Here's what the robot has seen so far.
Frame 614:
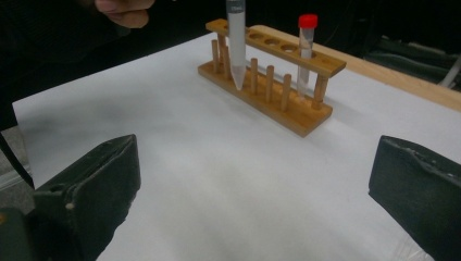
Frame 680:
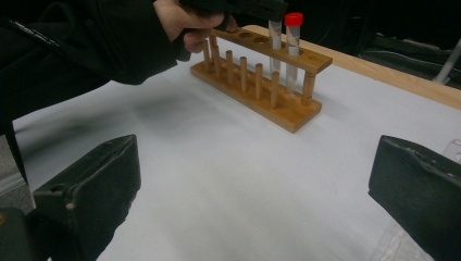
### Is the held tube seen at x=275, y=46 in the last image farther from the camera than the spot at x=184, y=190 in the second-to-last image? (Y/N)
Y

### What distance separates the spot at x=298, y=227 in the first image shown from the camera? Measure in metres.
0.228

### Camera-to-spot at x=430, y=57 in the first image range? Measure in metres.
1.690

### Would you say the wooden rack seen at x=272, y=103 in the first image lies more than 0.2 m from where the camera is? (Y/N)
Y

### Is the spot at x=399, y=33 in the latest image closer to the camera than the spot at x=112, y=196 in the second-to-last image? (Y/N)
N

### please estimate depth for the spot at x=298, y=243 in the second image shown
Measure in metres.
0.217

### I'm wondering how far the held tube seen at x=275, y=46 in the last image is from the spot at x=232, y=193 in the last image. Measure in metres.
0.203

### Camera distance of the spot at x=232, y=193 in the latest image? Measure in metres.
0.261

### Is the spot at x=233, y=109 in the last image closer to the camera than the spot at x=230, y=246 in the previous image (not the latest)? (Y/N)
N

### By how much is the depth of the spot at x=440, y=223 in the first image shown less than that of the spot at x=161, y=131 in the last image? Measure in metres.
0.281

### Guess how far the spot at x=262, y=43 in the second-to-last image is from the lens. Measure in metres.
0.340

